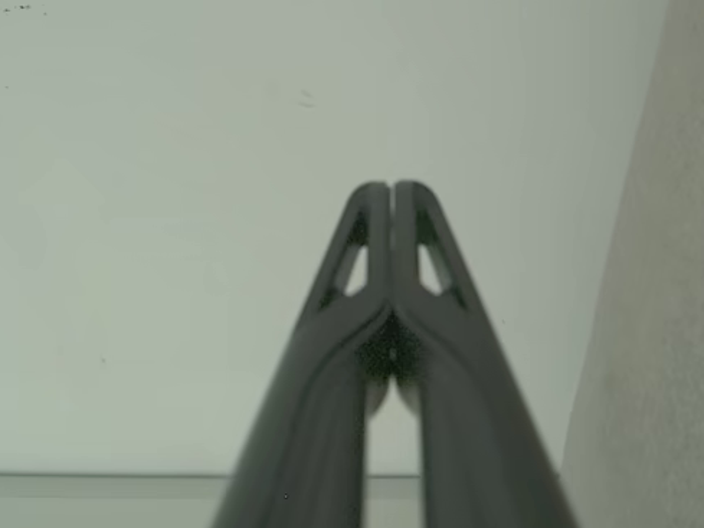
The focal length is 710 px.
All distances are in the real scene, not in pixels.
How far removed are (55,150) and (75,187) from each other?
0.041 meters

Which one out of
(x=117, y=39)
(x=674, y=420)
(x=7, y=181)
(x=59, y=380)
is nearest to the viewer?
(x=674, y=420)

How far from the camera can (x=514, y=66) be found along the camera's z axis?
58.9 cm

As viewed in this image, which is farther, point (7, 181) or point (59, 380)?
point (59, 380)

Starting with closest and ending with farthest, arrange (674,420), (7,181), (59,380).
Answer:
(674,420)
(7,181)
(59,380)

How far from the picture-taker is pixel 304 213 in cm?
71.3

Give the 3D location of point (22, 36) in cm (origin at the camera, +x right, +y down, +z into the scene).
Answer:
(-28.8, -19.8, 60.2)

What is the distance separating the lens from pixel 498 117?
625 mm

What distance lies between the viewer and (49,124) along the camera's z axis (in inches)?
25.80

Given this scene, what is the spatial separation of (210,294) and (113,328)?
12.2 centimetres

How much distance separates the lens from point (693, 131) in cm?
31.0

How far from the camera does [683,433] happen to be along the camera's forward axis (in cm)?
33.8

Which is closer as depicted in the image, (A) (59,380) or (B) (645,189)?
(B) (645,189)

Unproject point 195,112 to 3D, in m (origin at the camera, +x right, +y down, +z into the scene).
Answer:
(-0.145, -0.141, 0.645)

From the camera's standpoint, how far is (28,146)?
670 mm

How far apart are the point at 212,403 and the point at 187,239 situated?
0.785 ft

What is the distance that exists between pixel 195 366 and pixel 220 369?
30 mm

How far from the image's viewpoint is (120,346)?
811 mm

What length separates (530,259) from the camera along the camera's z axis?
74.0 centimetres

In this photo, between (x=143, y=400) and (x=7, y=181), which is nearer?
(x=7, y=181)

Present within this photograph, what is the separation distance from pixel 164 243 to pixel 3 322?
0.225m

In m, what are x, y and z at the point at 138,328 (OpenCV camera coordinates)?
(-0.231, 0.068, 0.792)

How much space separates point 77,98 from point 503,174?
0.404 meters
